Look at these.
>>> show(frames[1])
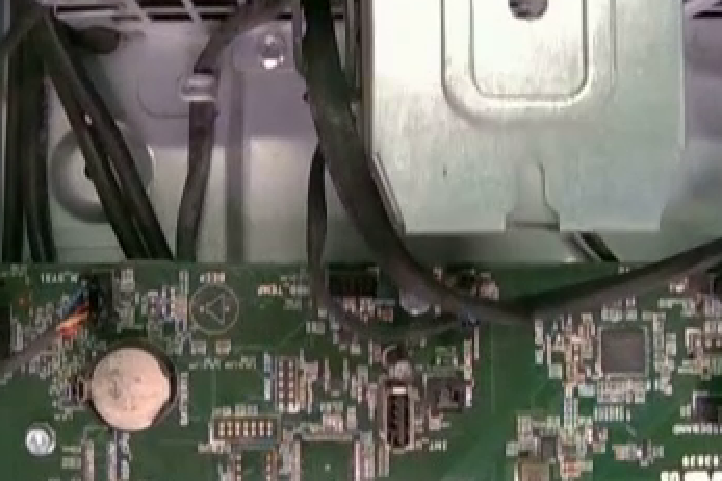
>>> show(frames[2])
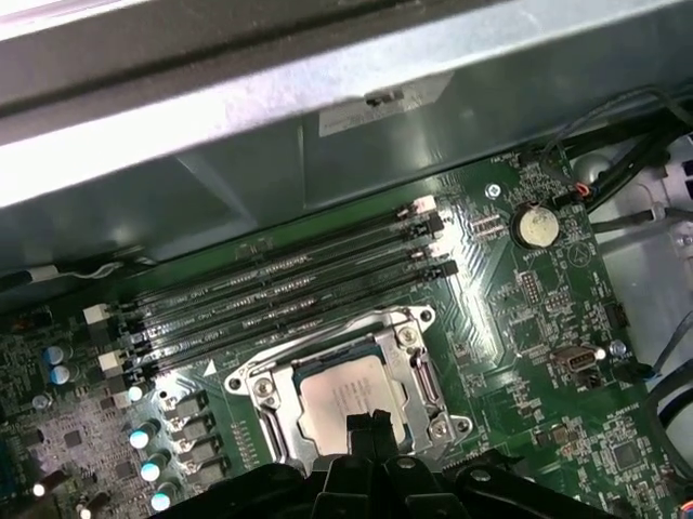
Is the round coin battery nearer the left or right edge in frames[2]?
Right

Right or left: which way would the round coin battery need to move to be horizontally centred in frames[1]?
Right

